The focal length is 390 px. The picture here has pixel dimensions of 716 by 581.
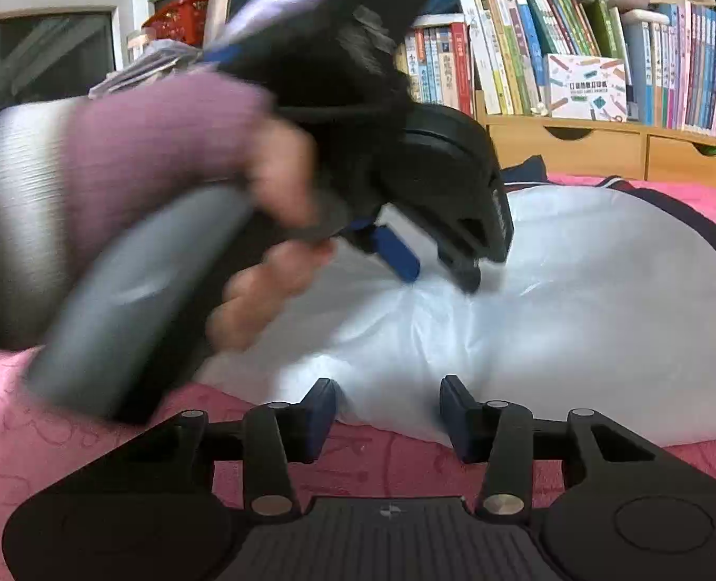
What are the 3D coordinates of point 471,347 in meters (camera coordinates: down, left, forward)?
(0.025, -0.050, 0.168)

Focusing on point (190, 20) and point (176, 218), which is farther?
point (190, 20)

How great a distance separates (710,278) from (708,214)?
0.950 ft

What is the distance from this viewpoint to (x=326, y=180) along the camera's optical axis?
130 millimetres

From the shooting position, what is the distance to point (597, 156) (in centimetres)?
44.2

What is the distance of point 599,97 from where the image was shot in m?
0.413

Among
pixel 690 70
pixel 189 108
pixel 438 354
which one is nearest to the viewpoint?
pixel 189 108

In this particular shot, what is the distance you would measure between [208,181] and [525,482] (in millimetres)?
104

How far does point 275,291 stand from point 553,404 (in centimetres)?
11.1

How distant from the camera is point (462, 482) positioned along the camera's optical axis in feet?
0.419

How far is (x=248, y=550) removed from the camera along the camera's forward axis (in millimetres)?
46

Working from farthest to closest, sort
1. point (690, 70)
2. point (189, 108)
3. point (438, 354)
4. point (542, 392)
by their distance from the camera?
point (690, 70)
point (438, 354)
point (542, 392)
point (189, 108)

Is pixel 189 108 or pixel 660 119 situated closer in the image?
pixel 189 108

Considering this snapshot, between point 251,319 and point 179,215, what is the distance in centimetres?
4.7

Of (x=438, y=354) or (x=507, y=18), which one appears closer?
(x=438, y=354)

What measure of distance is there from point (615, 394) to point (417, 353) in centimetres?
8.9

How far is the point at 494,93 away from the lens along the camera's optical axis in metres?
0.505

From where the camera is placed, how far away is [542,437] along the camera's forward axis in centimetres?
8.0

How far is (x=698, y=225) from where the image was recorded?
0.567 ft

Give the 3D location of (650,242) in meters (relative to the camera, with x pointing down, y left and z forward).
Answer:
(-0.029, -0.166, 0.180)

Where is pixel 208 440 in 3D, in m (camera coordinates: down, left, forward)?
(0.034, 0.035, 0.081)

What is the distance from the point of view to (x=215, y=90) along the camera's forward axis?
9.3 centimetres

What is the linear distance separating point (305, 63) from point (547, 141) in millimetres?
464
